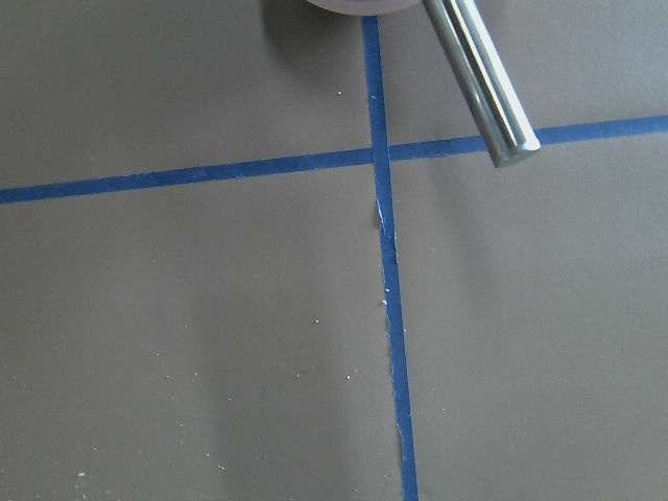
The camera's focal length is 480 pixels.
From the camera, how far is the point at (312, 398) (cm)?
I'd estimate 32.3 centimeters.
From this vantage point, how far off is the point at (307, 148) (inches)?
12.2 inches, roughly.
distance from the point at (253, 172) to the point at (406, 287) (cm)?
I get 12.5 centimeters.
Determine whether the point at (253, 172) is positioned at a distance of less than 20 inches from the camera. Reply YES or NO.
YES
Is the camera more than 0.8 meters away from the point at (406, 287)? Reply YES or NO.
NO
